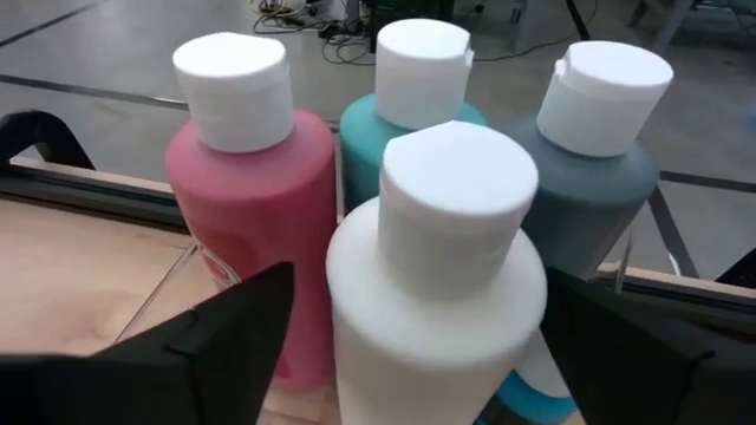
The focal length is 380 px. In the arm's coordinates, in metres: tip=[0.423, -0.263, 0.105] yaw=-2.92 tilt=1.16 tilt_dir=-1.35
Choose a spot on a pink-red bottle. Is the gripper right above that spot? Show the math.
Pink-red bottle: pixel (254, 224)
Going straight down, the gripper lands at: (415, 279)
Gap right in the image ~ -0.045 m
Gap up in the image ~ 0.009 m
Image right, in the arm's axes = (cos(yaw), sin(yaw)) = (cos(-2.92), sin(-2.92)) = (-0.976, -0.220)
Image up, in the arm's axes = (-sin(yaw), cos(yaw)) = (0.220, -0.976)
Move = gap right * image right + gap up * image up = -0.045 * (-0.976, -0.220) + 0.009 * (0.220, -0.976) = (0.046, 0.001) m
New position = tip + move = (0.423, -0.263) + (0.046, 0.001) = (0.469, -0.262) m
Length of the move = sqrt(0.046**2 + 0.001**2) = 0.046 m
Lined up (within 0.02 m)? 0.046 >= 0.02, so no
